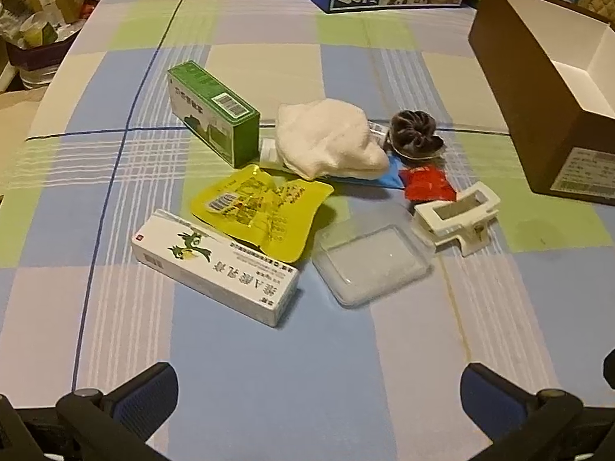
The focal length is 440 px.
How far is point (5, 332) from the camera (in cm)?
28.3
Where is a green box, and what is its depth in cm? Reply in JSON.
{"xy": [216, 114], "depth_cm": 37.1}
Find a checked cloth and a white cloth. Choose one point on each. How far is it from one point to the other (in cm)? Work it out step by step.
Checked cloth: pixel (272, 358), depth ~ 30.5 cm
White cloth: pixel (328, 140), depth ~ 36.8 cm
Gap across the image ~ 17.7 cm
Depth gap = 36.8 - 30.5 = 6.3 cm
Straight-line distance = sqrt(gap across the image**2 + depth gap**2) = sqrt(17.7**2 + 6.3**2) = 18.8 cm
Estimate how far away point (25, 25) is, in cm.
85.0
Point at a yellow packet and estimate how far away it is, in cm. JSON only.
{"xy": [263, 208], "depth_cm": 35.5}
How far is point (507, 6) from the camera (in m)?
0.47
